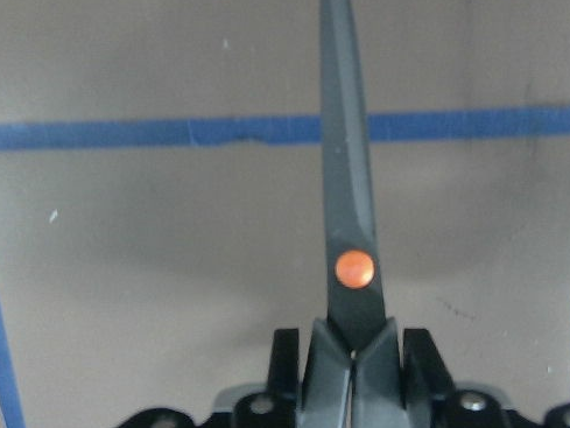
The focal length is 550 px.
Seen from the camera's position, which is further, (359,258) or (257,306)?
(257,306)

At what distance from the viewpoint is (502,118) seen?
0.579ft

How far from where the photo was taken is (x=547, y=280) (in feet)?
0.62

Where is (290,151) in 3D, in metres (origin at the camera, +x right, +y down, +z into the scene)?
(0.002, -0.022, 0.188)

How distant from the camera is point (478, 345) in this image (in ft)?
0.65

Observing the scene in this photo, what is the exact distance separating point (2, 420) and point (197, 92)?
160 mm

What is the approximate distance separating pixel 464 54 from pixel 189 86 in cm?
9.1

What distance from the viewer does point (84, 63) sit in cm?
18.8

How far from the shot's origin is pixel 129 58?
0.611 feet

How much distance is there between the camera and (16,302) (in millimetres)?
216

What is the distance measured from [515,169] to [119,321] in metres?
0.16

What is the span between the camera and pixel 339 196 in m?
0.14

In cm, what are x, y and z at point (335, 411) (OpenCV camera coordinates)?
(1.3, 5.2, 14.1)

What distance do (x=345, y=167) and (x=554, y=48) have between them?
3.38 inches

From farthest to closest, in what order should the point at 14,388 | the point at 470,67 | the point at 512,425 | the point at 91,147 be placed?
the point at 14,388 → the point at 91,147 → the point at 470,67 → the point at 512,425

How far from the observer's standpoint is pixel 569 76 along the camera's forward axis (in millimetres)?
171

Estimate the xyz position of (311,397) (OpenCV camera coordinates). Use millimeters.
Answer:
(7, 48, 142)

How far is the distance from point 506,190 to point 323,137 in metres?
0.08

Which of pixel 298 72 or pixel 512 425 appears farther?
pixel 298 72

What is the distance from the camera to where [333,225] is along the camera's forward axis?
142 mm

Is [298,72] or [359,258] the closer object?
[359,258]

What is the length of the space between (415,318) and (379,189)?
5.1cm

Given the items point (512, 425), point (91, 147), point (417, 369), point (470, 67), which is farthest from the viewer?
point (91, 147)
